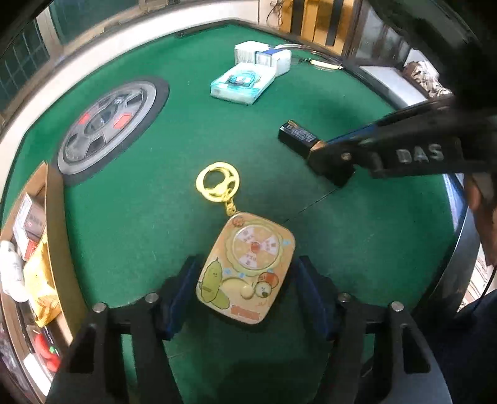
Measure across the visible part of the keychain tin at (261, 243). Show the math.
Actual size ≈ 4.4 cm
Endpoints: (214, 243), (294, 243)
Apparent size = 294 - 214 = 80 px
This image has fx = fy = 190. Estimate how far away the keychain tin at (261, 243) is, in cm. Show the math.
Distance = focal length × actual size / apparent size = 190 × 4.4 / 80 = 10.5 cm
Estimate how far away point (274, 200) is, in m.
0.13
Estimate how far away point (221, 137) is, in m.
0.16
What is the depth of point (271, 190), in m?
0.14
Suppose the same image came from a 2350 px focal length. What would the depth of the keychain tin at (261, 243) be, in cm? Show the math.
Distance = focal length × actual size / apparent size = 2350 × 4.4 / 80 = 129.2 cm
